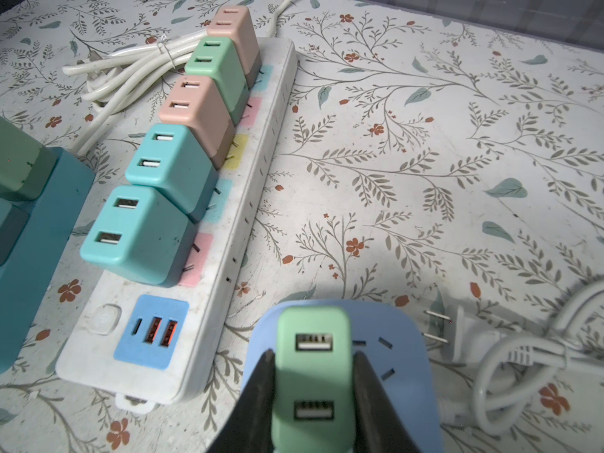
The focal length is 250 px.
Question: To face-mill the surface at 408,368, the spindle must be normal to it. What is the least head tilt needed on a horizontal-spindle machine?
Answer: 84°

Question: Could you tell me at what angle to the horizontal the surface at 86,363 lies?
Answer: 1°

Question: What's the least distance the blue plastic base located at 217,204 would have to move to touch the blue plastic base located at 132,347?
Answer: 5 cm

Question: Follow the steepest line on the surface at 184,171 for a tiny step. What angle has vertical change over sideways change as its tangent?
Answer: 88°

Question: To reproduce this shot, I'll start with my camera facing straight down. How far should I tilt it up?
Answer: 27°

